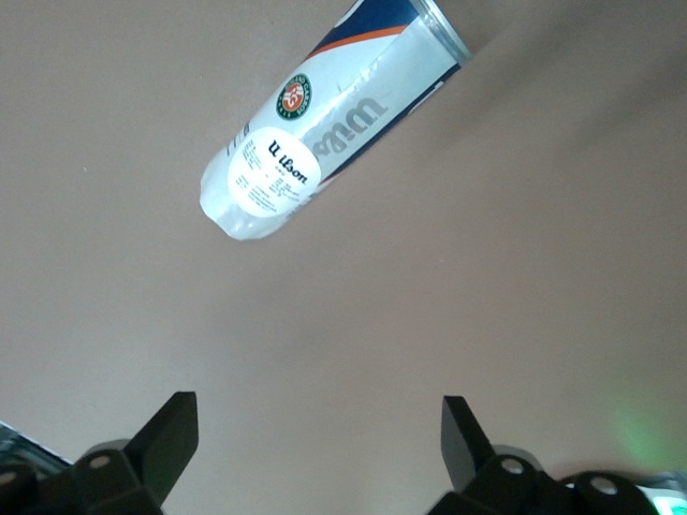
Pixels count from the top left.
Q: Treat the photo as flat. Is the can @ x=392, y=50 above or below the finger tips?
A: above
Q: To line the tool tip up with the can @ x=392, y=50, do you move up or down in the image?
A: up
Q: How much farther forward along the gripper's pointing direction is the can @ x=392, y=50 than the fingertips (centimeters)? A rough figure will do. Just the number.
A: 9
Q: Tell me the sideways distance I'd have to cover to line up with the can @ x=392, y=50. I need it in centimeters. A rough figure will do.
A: right 4
